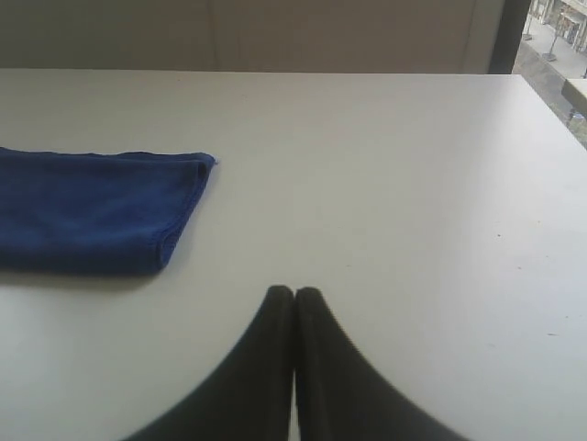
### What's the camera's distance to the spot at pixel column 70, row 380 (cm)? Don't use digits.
Twenty-eight centimetres.

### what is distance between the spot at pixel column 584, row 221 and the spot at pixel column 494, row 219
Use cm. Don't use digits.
Eight centimetres.

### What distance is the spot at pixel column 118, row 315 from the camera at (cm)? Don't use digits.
Thirty-two centimetres.

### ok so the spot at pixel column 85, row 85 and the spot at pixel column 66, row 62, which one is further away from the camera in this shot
The spot at pixel column 66, row 62.

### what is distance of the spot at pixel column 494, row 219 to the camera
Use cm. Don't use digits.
Forty-one centimetres.

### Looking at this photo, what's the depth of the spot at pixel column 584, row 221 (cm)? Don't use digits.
Forty centimetres.

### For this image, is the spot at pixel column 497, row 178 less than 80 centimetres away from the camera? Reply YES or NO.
YES.

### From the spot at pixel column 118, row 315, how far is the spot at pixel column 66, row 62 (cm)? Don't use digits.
Seventy centimetres.

